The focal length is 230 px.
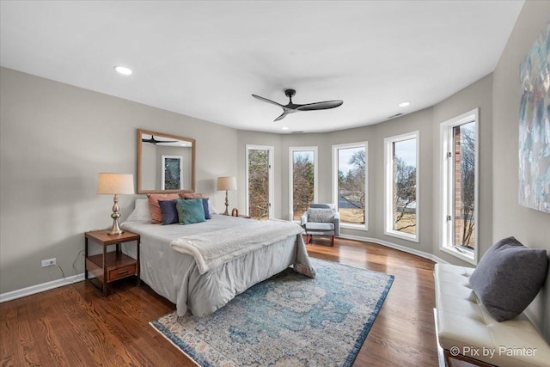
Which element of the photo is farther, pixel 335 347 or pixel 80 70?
pixel 80 70

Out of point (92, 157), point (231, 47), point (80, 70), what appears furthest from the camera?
point (92, 157)

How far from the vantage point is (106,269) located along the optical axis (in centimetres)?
253

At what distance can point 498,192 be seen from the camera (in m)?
2.40

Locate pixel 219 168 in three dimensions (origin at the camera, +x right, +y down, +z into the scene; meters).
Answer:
(-1.19, -0.33, 4.88)

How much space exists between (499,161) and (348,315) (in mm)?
2222

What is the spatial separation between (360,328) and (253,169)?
13.6 feet

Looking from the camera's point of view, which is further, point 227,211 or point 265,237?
point 227,211

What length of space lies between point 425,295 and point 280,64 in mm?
3060

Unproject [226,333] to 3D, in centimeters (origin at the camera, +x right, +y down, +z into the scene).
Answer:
(-42, 129, 194)

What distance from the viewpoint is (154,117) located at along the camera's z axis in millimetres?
3760

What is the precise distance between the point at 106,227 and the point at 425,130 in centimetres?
530

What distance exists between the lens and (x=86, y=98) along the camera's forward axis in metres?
3.02

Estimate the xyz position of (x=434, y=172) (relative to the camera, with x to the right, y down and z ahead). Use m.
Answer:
(2.68, -0.19, 3.80)

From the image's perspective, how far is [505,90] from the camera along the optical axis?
84.2 inches

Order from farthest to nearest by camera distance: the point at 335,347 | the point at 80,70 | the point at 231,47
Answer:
the point at 80,70 > the point at 231,47 > the point at 335,347

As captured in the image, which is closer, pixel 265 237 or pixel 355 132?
pixel 265 237

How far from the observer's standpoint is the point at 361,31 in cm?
187

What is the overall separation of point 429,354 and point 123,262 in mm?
3197

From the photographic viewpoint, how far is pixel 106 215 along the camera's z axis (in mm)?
3201

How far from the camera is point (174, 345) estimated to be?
180 centimetres

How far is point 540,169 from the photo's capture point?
1311 millimetres

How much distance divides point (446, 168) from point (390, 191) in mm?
1266
